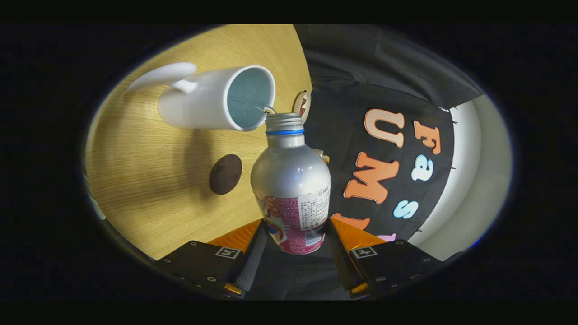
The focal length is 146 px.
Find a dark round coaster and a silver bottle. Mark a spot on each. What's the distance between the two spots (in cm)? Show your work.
Dark round coaster: pixel (225, 175), depth: about 26.9 cm
Silver bottle: pixel (291, 180), depth: about 9.8 cm
Offset in the image plane: about 13.6 cm
Depth offset = 26.9 - 9.8 = 17.1 cm
Distance = sqrt(offset in the image plane^2 + depth offset^2) = sqrt(13.6^2 + 17.1^2) = 21.8 cm
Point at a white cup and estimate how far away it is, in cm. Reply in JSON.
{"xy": [213, 98], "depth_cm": 8.6}
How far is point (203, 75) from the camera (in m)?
0.085
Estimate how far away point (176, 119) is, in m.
0.105
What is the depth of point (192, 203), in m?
0.188
